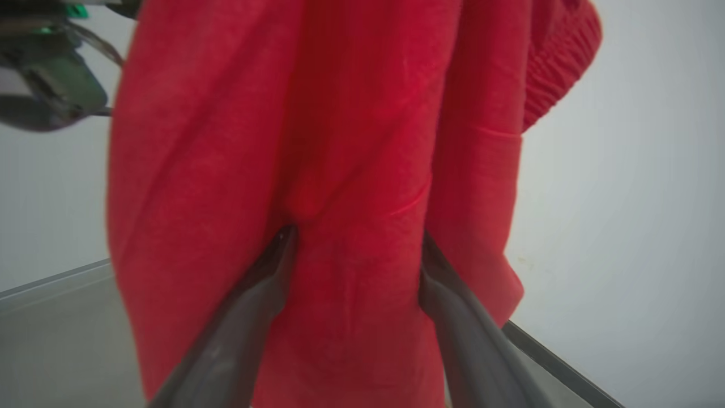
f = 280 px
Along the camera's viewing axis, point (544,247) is 520 mm out.
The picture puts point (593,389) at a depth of 512 mm.
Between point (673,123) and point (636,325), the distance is 313 mm.
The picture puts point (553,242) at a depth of 504 mm.
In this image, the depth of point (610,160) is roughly 403 mm.
